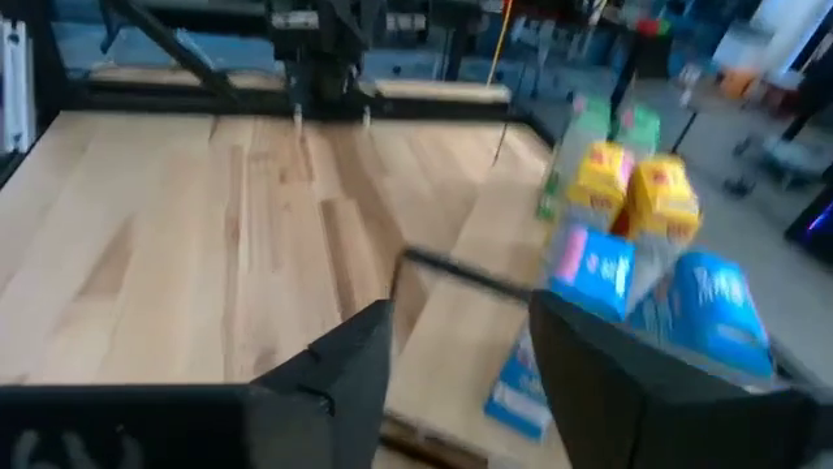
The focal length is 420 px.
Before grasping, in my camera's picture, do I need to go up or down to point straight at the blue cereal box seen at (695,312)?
down
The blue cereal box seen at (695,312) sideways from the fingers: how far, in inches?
5.1 to the right
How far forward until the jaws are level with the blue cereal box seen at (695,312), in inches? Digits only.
3.7
